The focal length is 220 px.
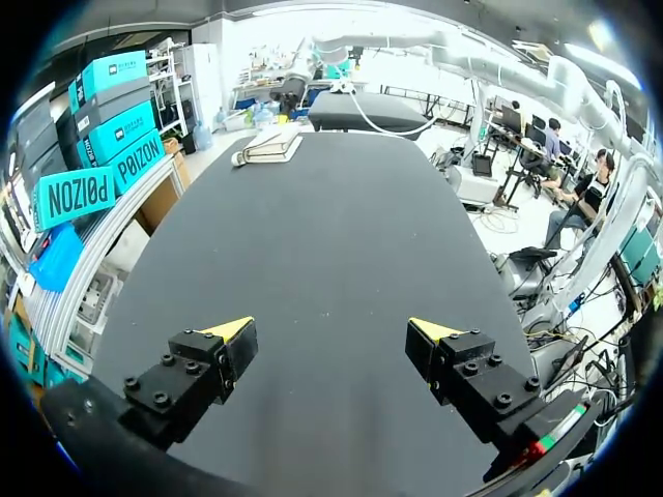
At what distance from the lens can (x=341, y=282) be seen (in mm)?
311

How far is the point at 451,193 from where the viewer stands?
49.1 centimetres

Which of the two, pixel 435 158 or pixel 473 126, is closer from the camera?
pixel 473 126

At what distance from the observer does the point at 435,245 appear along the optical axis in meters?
0.362

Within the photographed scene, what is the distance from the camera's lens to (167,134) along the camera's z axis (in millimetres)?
2490

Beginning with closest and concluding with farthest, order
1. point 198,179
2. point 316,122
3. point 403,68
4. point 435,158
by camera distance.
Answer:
1. point 198,179
2. point 316,122
3. point 435,158
4. point 403,68

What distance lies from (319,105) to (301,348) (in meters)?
1.458

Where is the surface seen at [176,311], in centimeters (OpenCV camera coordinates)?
(-23.4, 9.7, 26.2)

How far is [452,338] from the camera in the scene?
7.6 cm

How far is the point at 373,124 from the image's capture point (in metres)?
1.044

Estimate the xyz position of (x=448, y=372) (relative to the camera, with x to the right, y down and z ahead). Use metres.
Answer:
(0.045, 0.048, 0.065)

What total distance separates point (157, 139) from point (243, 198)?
775mm

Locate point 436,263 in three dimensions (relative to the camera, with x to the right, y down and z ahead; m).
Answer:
(0.175, 0.027, 0.334)

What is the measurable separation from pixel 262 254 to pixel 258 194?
19.0 cm

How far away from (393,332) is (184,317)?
0.292 m

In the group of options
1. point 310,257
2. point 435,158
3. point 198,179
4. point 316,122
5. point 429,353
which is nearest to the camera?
point 429,353

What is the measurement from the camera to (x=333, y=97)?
4.861 feet

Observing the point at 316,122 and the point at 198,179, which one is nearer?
the point at 198,179

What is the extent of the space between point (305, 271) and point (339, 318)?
0.090 m

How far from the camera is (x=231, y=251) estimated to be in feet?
1.145

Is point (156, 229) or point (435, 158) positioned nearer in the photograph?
point (156, 229)

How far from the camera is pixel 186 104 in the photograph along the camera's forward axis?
2.524 metres

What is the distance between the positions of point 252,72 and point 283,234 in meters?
4.897
